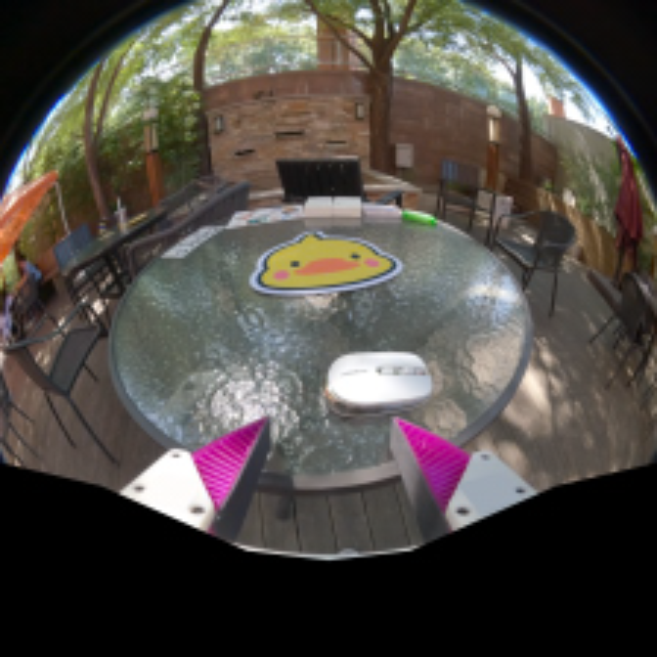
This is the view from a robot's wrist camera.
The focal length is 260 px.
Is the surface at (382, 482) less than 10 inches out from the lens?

yes

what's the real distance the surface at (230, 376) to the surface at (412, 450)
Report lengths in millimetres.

199 millimetres

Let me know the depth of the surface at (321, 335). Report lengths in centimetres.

29.4 centimetres

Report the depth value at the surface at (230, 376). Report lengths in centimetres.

24.9 centimetres

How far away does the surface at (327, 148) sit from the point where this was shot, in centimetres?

339.4 centimetres

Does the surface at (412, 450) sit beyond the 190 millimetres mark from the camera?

no

